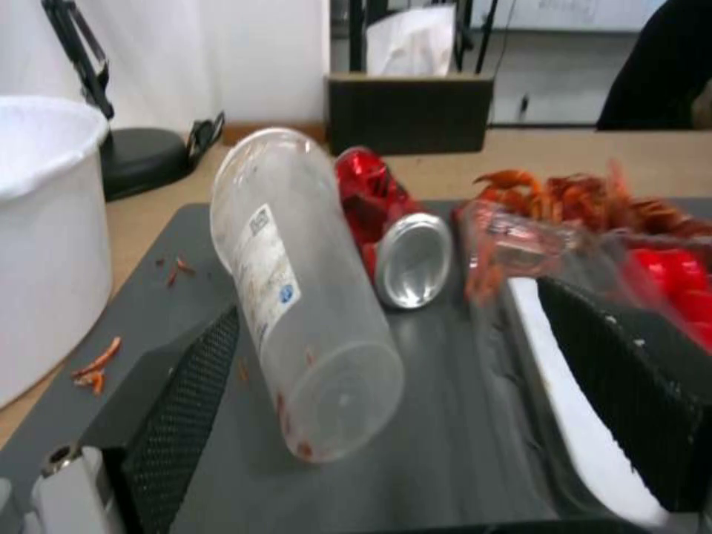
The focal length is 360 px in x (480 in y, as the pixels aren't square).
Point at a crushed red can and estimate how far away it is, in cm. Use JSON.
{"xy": [404, 242], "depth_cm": 23.1}
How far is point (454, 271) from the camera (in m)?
0.289
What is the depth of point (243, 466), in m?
0.171
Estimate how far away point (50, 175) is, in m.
0.176
